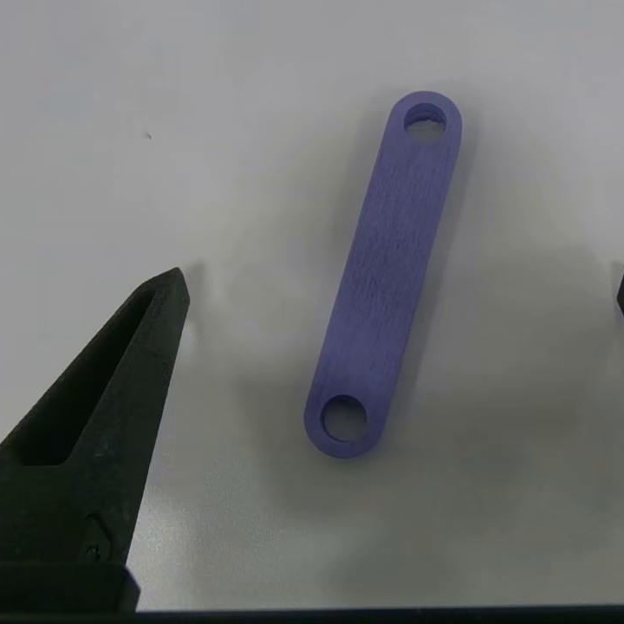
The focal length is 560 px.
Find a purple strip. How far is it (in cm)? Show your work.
Location: (410, 180)
Opposite edges: (333, 456), (435, 93)
Span in the image = √((435 − 333)² + (456 − 93)²) = 377 px
Real span ≈ 8.8 cm
Distance = focal length × real span / span in the image = 560 × 8.8 / 377 = 13.1 cm
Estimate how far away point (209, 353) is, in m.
0.13
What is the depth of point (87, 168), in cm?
14.5
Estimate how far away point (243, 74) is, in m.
0.15
